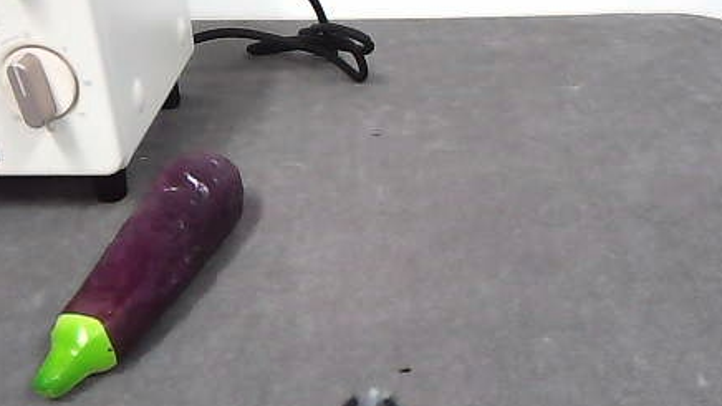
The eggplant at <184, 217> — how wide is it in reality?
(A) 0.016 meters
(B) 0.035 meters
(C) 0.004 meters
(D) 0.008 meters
B
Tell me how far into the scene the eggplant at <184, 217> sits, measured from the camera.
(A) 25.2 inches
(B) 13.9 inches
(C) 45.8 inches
B
